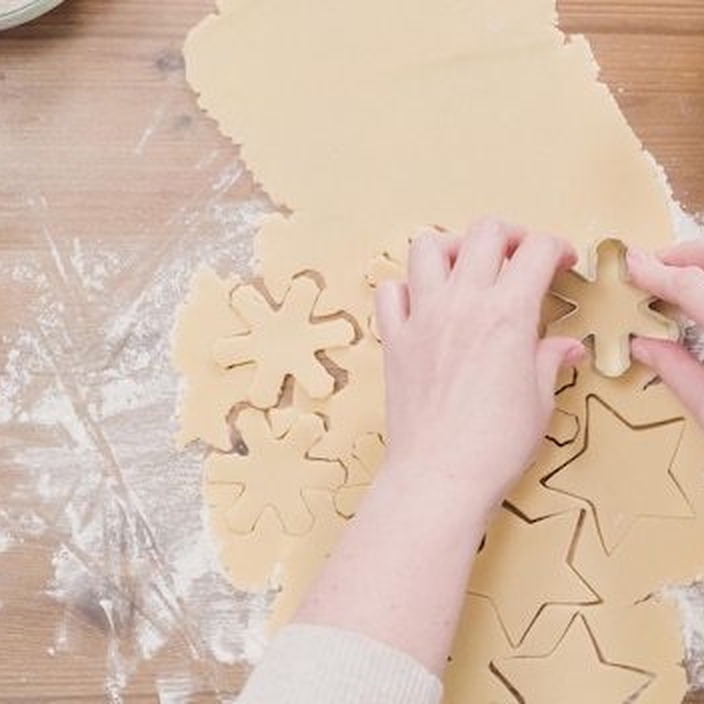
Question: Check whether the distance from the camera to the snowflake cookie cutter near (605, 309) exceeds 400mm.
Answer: Yes.

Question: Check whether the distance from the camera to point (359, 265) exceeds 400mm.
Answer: Yes.

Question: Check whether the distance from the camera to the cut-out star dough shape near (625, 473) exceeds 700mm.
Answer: Yes.

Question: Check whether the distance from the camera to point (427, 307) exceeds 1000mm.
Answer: No.

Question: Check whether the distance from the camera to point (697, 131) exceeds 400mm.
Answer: Yes.

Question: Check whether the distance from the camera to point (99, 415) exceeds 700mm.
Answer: Yes.

